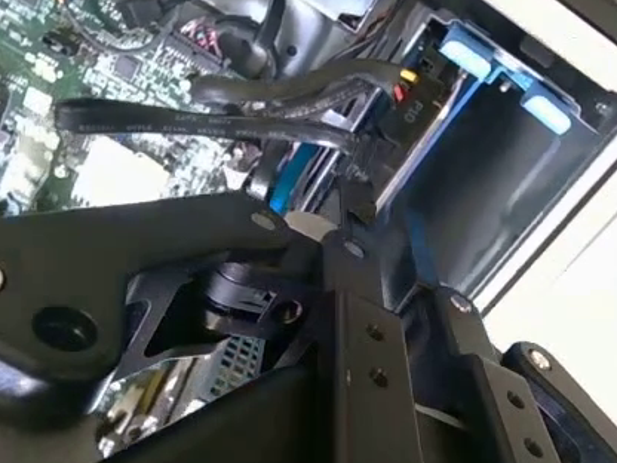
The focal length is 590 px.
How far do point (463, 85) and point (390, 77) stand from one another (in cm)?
3.3

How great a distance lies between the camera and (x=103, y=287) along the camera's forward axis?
0.08m

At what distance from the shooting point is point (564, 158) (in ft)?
0.67

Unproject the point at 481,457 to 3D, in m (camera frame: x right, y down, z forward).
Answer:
(0.024, 0.032, 0.080)

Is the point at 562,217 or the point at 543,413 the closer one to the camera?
the point at 543,413

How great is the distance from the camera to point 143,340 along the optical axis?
3.64 inches

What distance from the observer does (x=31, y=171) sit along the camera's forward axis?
0.36 m

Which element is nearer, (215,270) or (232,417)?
(232,417)

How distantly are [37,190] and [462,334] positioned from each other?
32.6cm

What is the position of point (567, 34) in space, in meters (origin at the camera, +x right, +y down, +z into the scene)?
(0.073, -0.055, 0.161)

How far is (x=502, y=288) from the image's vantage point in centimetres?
20.0

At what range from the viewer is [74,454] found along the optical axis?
0.07 m

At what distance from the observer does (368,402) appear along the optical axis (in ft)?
0.25

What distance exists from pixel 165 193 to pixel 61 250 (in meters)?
0.28

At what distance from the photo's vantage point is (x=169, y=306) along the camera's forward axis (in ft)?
0.33

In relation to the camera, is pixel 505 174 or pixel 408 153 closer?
pixel 408 153

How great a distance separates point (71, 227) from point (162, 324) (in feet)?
0.08
